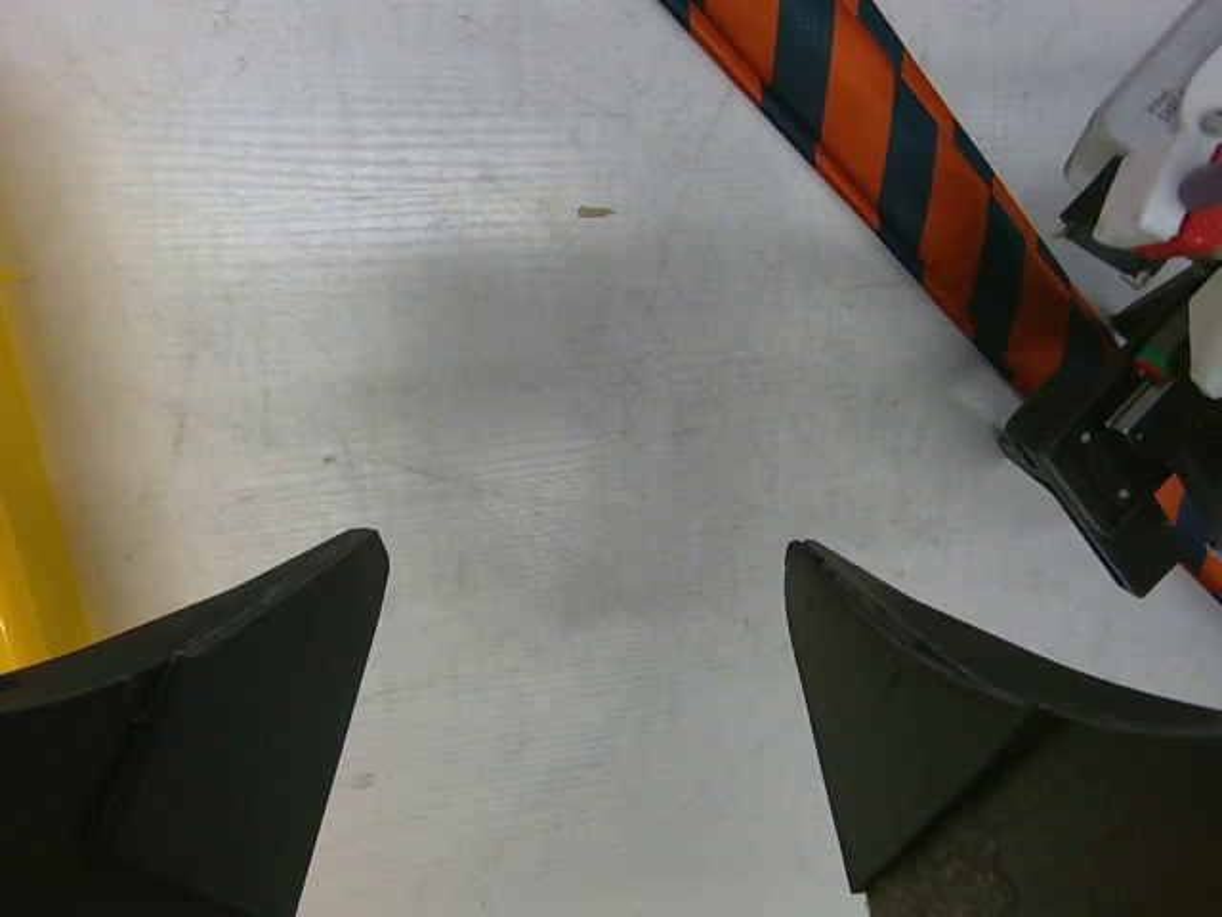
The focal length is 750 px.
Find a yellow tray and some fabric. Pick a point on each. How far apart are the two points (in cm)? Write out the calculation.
Yellow tray: pixel (44, 621), depth ≈ 21.3 cm
Fabric: pixel (829, 71), depth ≈ 25.1 cm
Gap in the image plane ≈ 29.6 cm
Depth gap = 25.1 − 21.3 = 3.8 cm
Distance = √(gap in the image plane² + depth gap²) = √(29.6² + 3.8²) = 29.8 cm
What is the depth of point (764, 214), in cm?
26.5
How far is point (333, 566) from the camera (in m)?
0.124
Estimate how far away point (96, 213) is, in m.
0.225
